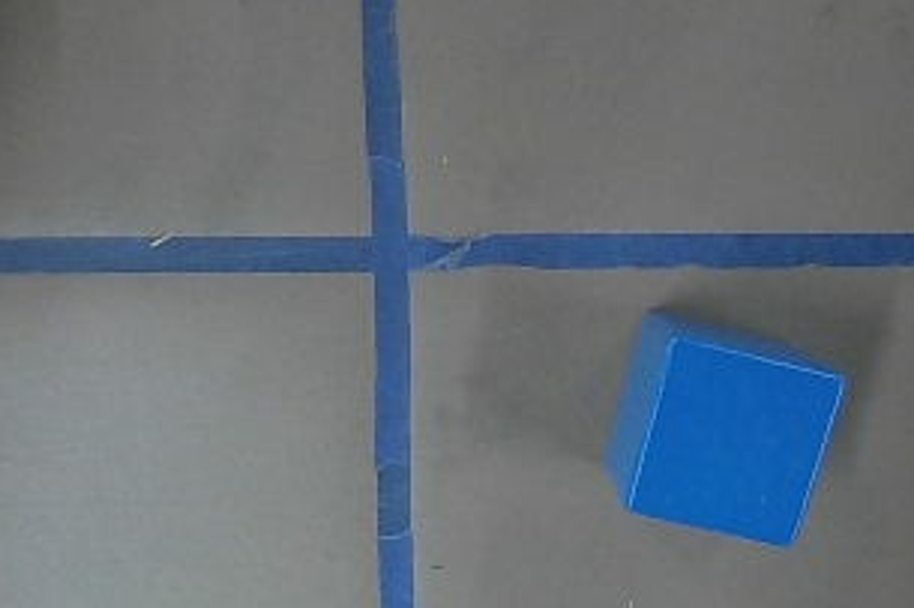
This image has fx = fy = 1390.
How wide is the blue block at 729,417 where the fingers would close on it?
approx. 2.2 inches

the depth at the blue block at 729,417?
approx. 14.4 inches

